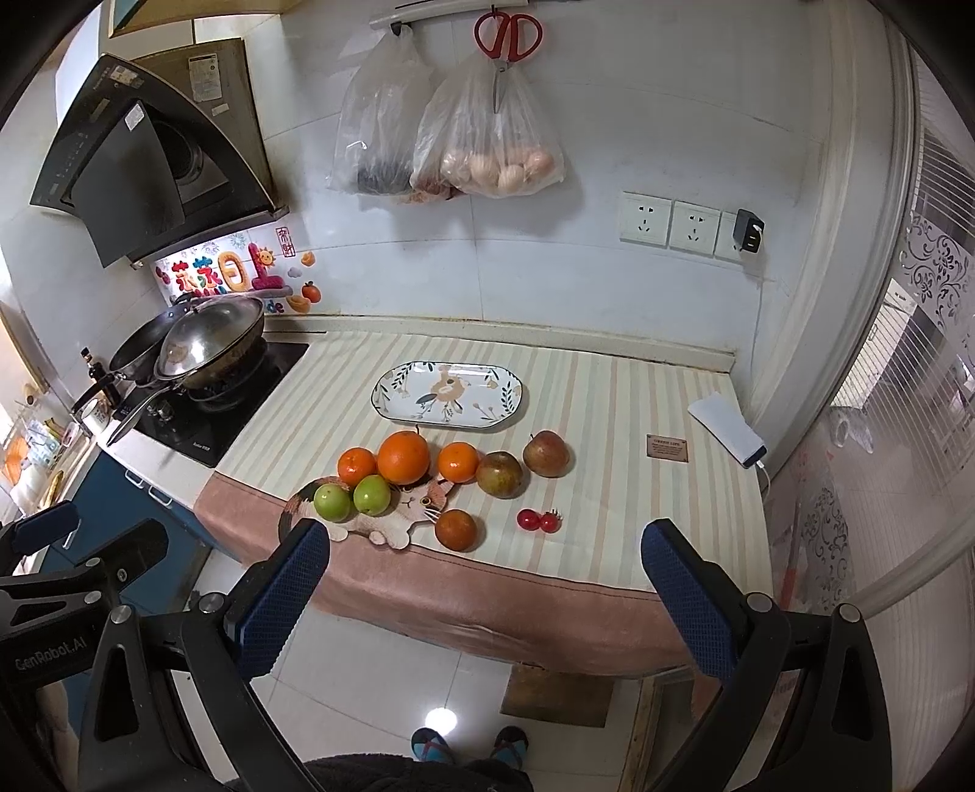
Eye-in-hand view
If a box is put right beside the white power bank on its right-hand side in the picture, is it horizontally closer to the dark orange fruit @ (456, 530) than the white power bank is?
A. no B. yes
A
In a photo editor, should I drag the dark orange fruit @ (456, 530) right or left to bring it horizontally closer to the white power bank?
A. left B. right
B
